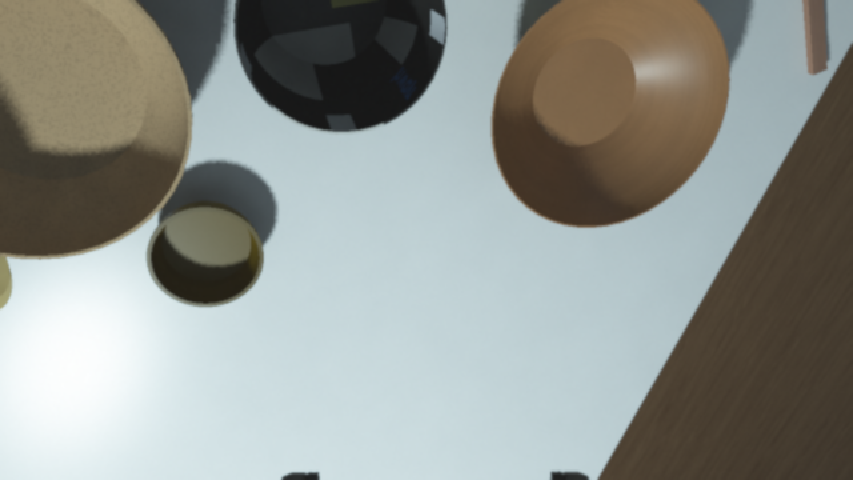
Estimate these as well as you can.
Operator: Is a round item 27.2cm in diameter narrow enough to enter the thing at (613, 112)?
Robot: no
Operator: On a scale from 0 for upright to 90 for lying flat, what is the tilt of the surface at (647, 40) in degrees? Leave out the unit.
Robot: 50
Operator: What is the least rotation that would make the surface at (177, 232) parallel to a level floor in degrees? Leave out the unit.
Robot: 0
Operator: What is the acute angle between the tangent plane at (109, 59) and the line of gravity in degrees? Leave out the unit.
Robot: 90
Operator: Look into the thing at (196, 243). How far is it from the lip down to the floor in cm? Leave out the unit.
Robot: 1.7
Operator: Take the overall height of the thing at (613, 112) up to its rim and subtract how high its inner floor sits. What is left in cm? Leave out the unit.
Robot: 3.3
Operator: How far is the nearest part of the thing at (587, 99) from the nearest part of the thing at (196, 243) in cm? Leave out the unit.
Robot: 12.4
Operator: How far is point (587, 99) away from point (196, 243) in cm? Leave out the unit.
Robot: 21.9
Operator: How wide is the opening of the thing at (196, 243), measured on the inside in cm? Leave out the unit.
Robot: 5.2
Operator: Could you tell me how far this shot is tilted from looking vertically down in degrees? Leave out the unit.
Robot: 30
